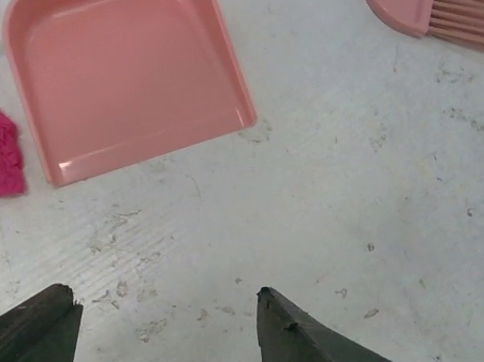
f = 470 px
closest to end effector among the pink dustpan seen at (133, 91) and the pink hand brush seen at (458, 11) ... pink dustpan
